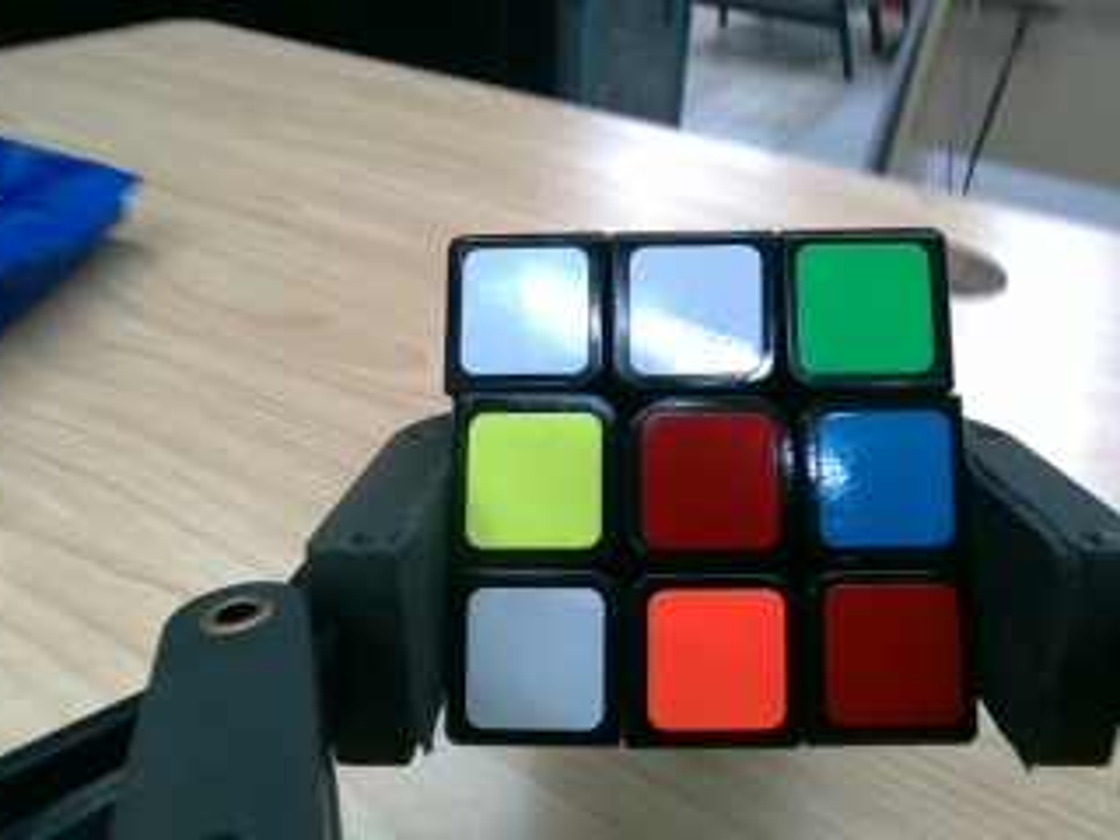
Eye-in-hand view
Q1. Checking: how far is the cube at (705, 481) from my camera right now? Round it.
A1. 0.08 m

